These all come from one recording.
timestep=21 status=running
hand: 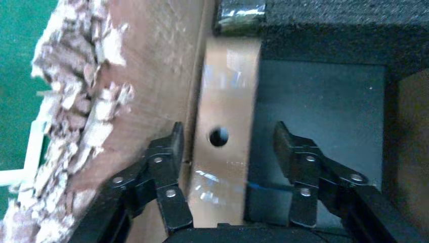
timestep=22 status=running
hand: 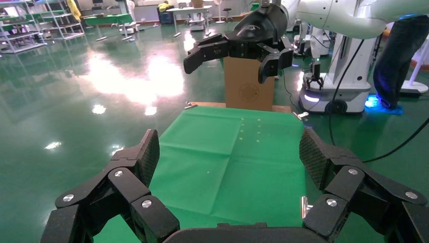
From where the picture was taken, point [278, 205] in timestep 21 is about 0.258 metres away.
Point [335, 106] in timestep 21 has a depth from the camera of 0.248 metres.
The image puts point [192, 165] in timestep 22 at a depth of 0.760 metres.
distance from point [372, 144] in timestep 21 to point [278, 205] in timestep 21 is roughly 0.125 metres
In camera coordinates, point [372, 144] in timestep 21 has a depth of 0.241 metres.
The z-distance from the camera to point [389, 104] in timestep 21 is 0.238 metres.
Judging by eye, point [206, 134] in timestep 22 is 0.901 metres from the camera.
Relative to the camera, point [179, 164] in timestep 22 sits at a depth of 0.765 metres.
